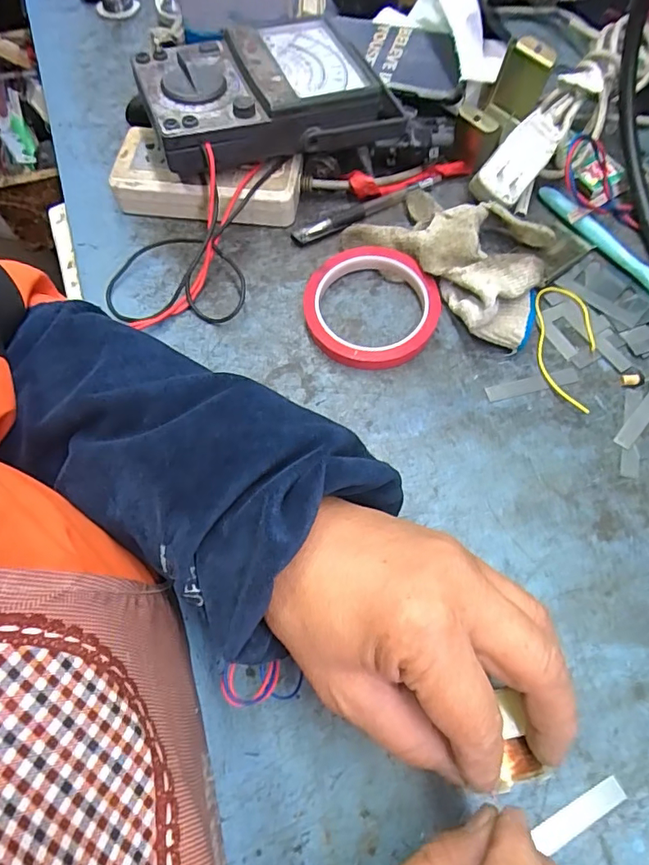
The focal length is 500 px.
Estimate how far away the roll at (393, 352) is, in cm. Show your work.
Opposite edges: (302, 307), (441, 307)
Real span ~ 10.4 cm
Apparent span = 441 - 302 = 139 px
Depth = focal length * real span / apparent span = 500 * 10.4 / 139 = 37.4 cm
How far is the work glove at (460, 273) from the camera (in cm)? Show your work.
Opposite edges: (343, 232), (529, 317)
Real span ~ 15.4 cm
Apparent span = sqrt((529 - 343)**2 + (317 - 232)**2) = 205 px
Depth = focal length * real span / apparent span = 500 * 15.4 / 205 = 37.6 cm
